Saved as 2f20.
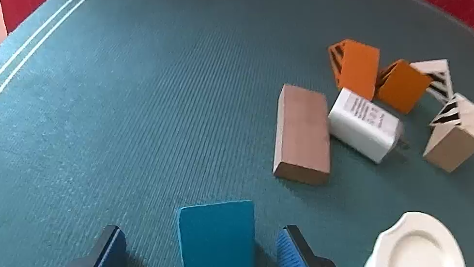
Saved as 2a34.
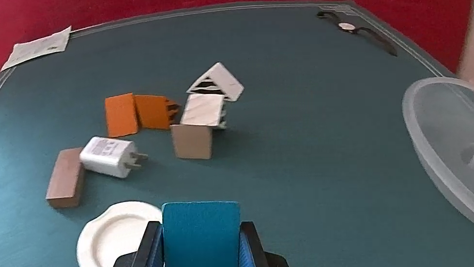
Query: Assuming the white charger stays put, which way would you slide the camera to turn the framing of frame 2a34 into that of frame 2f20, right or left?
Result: left
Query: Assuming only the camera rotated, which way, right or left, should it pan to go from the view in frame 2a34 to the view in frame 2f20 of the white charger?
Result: left
